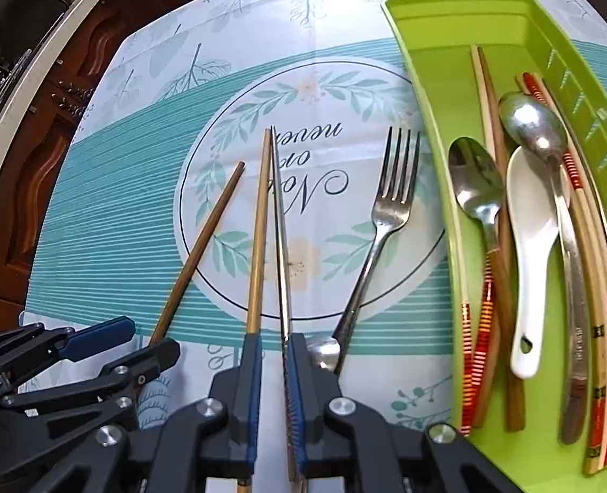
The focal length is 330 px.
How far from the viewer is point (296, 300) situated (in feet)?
0.584

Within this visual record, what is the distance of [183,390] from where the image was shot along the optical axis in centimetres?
18.2

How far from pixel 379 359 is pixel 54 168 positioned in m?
0.611

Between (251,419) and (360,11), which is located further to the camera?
(360,11)

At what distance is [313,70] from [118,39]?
2.241 feet

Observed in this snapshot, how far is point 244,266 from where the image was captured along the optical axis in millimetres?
196

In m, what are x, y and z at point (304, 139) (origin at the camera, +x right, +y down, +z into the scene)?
(0.002, -0.072, 0.211)

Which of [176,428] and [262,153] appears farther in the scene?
[262,153]

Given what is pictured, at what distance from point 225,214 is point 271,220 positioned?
1.41 inches

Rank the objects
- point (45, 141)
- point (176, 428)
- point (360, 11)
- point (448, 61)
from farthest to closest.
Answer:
point (45, 141) → point (360, 11) → point (448, 61) → point (176, 428)

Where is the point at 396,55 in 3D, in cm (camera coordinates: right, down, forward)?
(7.3, -14.3, 21.0)

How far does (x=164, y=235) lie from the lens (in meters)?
0.228

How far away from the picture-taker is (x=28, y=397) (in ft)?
0.305

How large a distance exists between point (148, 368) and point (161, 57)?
368mm

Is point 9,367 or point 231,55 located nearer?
point 9,367

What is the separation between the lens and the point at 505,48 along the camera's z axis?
17.6 centimetres

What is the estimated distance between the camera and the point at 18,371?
4.74 inches

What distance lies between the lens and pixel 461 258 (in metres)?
0.148

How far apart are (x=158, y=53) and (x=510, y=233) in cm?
43.0

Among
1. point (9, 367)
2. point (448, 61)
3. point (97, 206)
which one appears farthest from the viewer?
point (97, 206)

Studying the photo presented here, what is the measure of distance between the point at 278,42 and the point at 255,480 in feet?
1.115

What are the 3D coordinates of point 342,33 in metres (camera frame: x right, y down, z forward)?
(0.037, -0.182, 0.237)

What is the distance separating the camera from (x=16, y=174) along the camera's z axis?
0.377 meters
